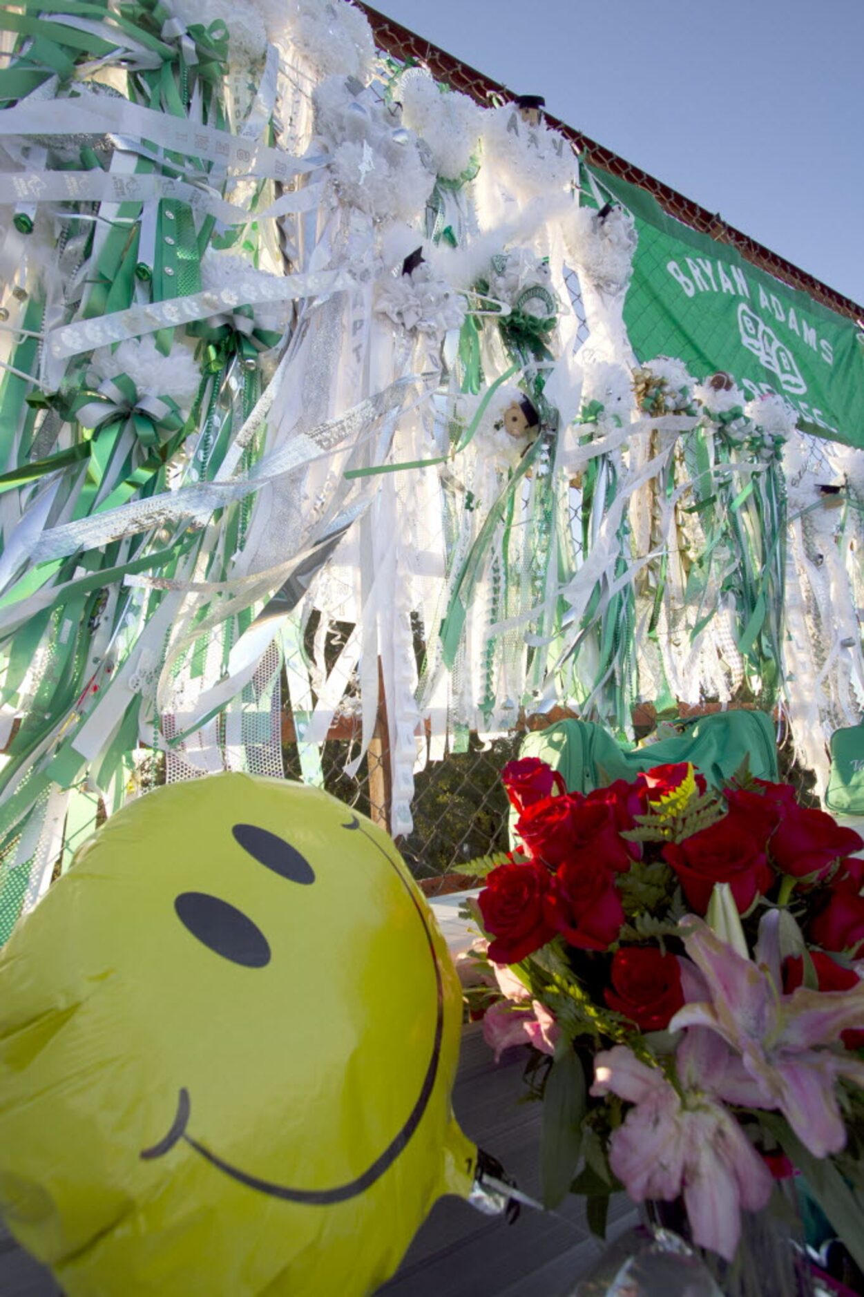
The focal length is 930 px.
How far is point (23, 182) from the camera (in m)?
1.277
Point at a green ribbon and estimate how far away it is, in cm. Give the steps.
Location: (475, 563)
Edges: (444, 661), (537, 438)
Size in pixels = sqrt((537 - 444)^2 + (661 - 438)^2) = 242 px
Physical size ≈ 47.5 cm
Distance from the camera = focal length * physical size / size in pixels = 930 * 47.5 / 242 = 182.5 cm
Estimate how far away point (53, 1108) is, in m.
0.651
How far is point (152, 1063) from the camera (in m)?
0.654
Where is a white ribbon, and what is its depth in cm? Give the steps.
Location: (190, 309)
Edges: (47, 342), (348, 273)
Size in pixels = sqrt((348 - 47)^2 + (342 - 273)^2) = 309 px
Physical size ≈ 45.0 cm
Distance from the camera = focal length * physical size / size in pixels = 930 * 45.0 / 309 = 135.4 cm
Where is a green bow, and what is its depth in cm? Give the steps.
Location: (128, 411)
Edges: (74, 400), (183, 423)
Size in pixels = sqrt((183 - 74)^2 + (423 - 400)^2) = 111 px
Physical size ≈ 15.8 cm
Distance from the camera = focal length * physical size / size in pixels = 930 * 15.8 / 111 = 132.4 cm
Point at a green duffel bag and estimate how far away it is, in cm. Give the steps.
Location: (693, 744)
Edges: (522, 755), (776, 744)
Size in pixels = sqrt((776 - 522)^2 + (755 - 744)^2) = 254 px
Physical size ≈ 50.6 cm
Distance from the camera = focal length * physical size / size in pixels = 930 * 50.6 / 254 = 185.3 cm
